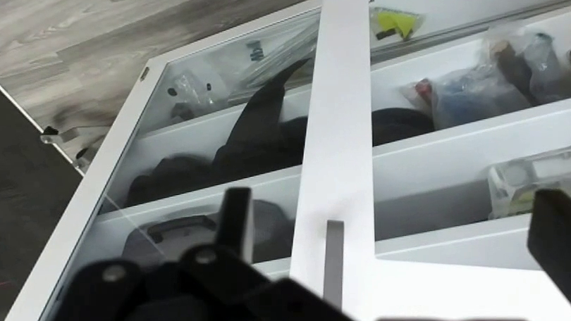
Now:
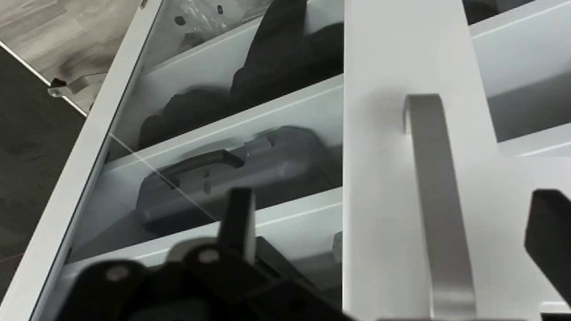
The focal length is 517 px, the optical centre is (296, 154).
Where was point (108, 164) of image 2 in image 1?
[98, 217]
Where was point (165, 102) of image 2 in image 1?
[154, 164]
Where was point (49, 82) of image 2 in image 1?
[42, 129]
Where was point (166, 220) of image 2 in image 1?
hidden
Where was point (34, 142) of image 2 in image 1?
[16, 182]
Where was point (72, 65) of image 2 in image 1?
[67, 116]
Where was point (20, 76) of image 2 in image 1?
[16, 121]
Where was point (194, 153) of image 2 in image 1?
[177, 214]
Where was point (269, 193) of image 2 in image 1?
hidden
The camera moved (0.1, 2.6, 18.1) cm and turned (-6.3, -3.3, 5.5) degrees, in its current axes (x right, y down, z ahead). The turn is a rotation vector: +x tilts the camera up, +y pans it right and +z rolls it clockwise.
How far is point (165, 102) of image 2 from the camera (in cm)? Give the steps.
In image 1: (154, 164)
Lens distortion: small
With the camera's turn undone = (154, 164) rotated by (6.3, 3.3, -5.5) degrees = (184, 119)
Disparity in x = 184 - 165 = 19 px
Pixels from centre = 184 - 296 = -112 px
Depth = (focal length * move right - pixels from centre * move ahead) / disparity = (517 * 0.1 - (-112) * 18.1) / 19 = (51.7 - (-2027.2)) / 19 = 2078.9 / 19 = 109.4 cm
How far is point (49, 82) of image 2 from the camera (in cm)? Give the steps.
In image 1: (42, 129)
Lens distortion: small
With the camera's turn undone = (42, 129) rotated by (6.3, 3.3, -5.5) degrees = (72, 96)
Disparity in x = 72 - 49 = 23 px
Pixels from centre = 72 - 296 = -224 px
Depth = (focal length * move right - pixels from centre * move ahead) / disparity = (517 * 0.1 - (-224) * 18.1) / 23 = (51.7 - (-4054.4)) / 23 = 4106.1 / 23 = 178.5 cm
